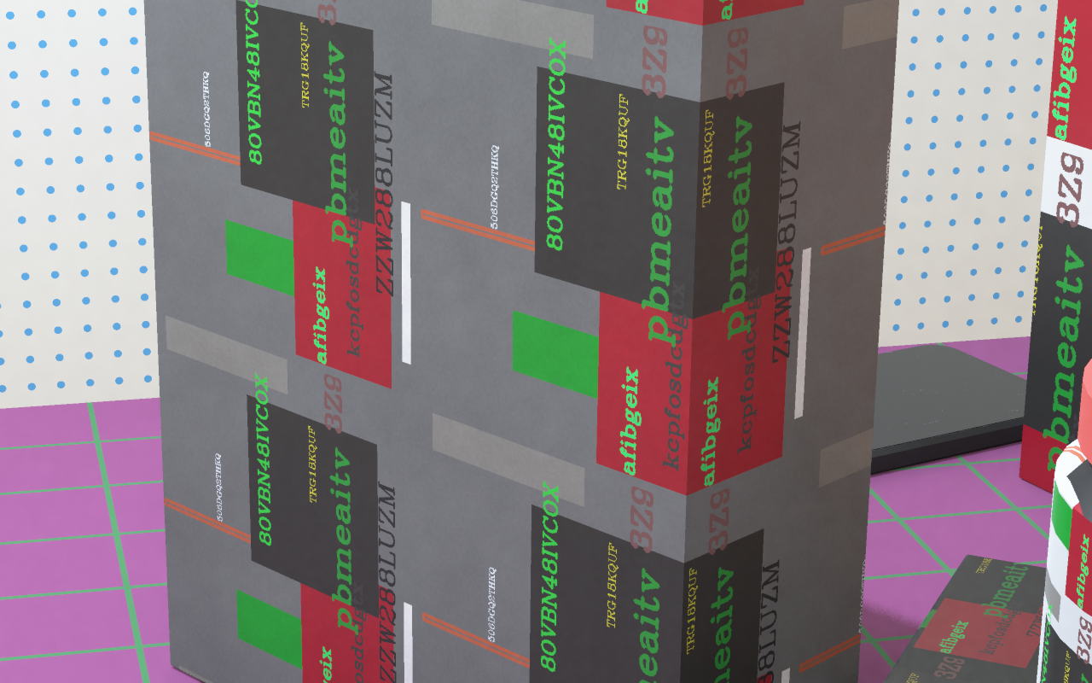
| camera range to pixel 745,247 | 0.473 metres |
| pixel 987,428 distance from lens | 0.770 metres |
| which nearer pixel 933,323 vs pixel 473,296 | pixel 473,296 |
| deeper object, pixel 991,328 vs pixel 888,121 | pixel 991,328 |
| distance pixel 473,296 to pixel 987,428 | 0.307 metres |
